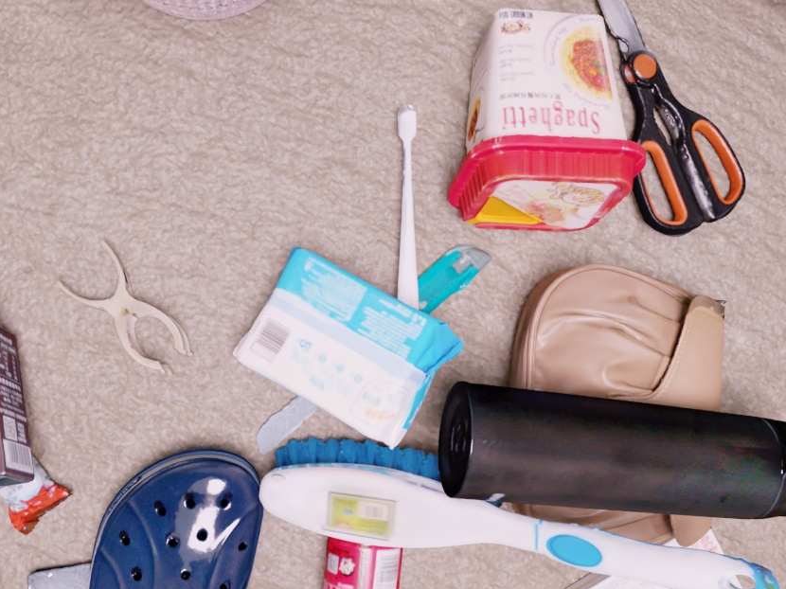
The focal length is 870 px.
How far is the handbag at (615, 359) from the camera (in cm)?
60.1
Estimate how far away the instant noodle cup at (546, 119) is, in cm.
59.5
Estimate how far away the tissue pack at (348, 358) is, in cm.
58.4
